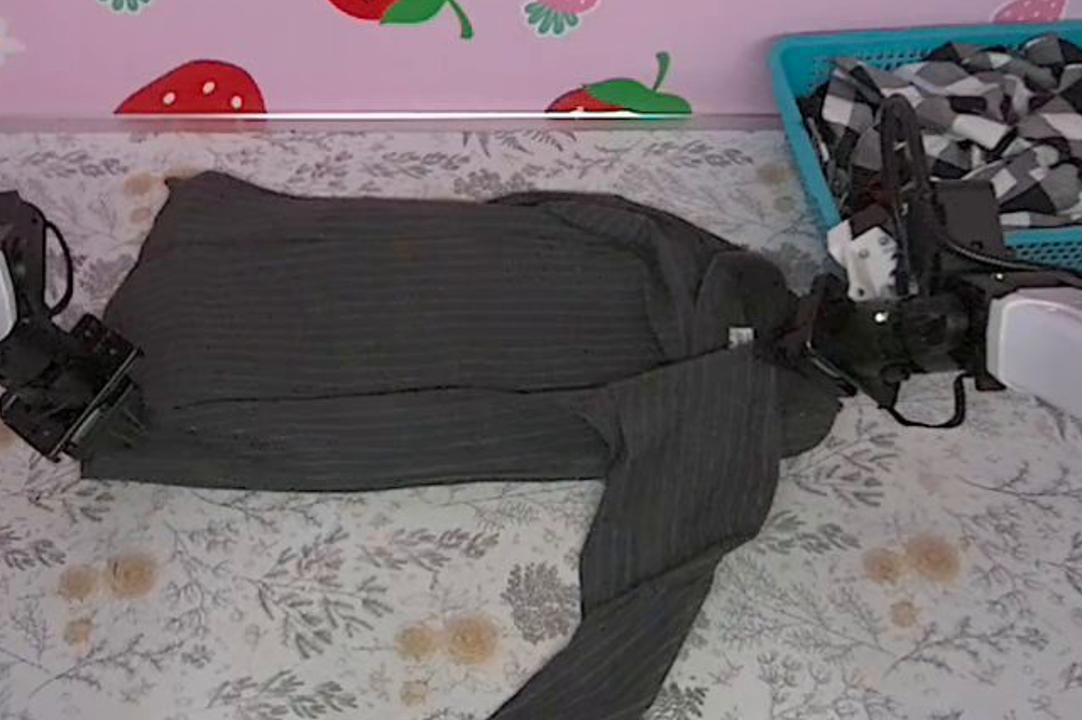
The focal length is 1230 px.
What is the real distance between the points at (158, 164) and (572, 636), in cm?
60.4
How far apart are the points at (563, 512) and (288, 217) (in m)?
0.393
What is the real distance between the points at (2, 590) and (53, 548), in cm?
4.7
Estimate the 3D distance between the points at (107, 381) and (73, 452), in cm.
5.6
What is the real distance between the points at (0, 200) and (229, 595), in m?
0.335
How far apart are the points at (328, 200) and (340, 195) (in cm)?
1.9
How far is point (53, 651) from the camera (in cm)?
90.3
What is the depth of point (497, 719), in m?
0.865
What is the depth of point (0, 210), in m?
0.856
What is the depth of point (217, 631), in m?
0.912
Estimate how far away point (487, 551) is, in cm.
94.5
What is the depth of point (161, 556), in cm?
94.4
